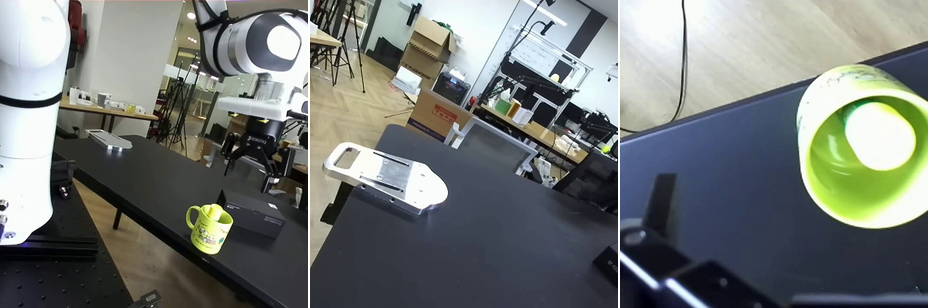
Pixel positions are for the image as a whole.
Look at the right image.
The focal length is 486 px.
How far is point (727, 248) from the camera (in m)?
0.421
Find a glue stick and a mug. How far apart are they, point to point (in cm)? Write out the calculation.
Glue stick: pixel (881, 137), depth ≈ 24.8 cm
Mug: pixel (858, 195), depth ≈ 31.2 cm
Offset across the image ≈ 3.8 cm
Depth offset = 31.2 − 24.8 = 6.4 cm
Distance = √(offset across the image² + depth offset²) = √(3.8² + 6.4²) = 7.4 cm
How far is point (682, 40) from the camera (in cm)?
112.8
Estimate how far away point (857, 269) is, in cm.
41.3
